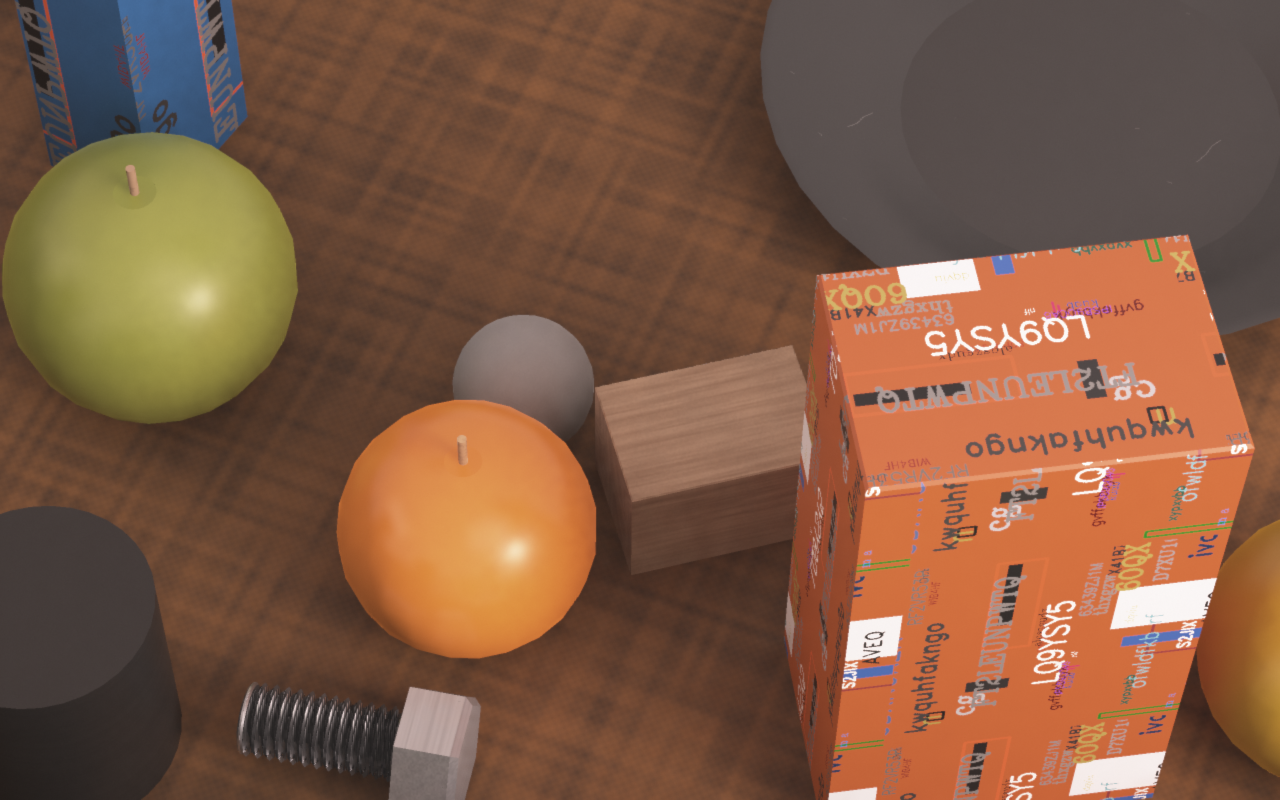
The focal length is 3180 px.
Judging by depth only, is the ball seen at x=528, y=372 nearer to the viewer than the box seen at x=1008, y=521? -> no
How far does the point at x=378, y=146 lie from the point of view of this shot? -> 972mm
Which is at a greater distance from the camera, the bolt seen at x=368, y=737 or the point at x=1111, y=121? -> the point at x=1111, y=121
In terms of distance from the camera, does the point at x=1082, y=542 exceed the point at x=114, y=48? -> no
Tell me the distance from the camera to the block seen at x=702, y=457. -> 860mm
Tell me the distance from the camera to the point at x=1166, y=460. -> 709mm
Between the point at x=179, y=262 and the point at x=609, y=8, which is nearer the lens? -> the point at x=179, y=262
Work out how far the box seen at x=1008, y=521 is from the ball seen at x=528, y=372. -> 196mm
